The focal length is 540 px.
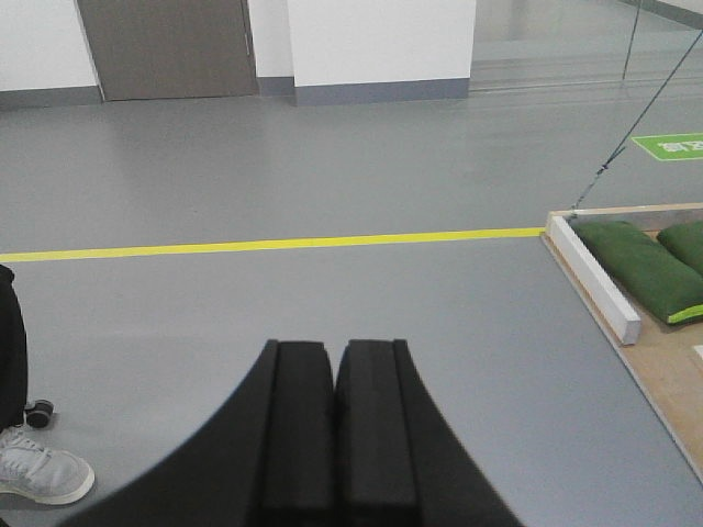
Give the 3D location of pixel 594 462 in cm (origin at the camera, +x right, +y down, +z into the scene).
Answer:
(50.8, 44.5, 107.2)

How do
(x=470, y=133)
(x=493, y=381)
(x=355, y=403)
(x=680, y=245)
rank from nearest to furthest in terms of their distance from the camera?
(x=355, y=403) → (x=493, y=381) → (x=680, y=245) → (x=470, y=133)

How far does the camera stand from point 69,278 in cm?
172.8

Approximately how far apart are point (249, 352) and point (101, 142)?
6.039 feet

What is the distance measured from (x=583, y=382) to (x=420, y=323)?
0.413m

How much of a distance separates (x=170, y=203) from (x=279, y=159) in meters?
0.547

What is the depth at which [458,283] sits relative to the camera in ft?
5.200

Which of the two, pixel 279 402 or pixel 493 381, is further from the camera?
pixel 493 381

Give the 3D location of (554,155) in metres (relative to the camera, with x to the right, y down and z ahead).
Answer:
(0.922, -0.354, 2.312)

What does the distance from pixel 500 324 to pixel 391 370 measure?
1.395 metres

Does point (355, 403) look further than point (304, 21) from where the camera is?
No

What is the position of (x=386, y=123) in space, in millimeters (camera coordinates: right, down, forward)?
(244, -583, 2742)

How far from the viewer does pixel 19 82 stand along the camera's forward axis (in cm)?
321.3

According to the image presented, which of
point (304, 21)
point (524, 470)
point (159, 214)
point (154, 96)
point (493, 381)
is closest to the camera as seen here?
point (524, 470)

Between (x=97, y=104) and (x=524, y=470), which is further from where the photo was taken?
(x=97, y=104)

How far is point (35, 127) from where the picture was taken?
298.5cm

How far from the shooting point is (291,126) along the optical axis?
2.772 meters

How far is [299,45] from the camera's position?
2.874 metres

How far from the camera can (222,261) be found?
1.758 metres

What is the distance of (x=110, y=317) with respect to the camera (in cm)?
155.0

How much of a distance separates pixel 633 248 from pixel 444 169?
891 millimetres

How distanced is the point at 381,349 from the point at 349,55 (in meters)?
2.957

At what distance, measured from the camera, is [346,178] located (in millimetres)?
2234
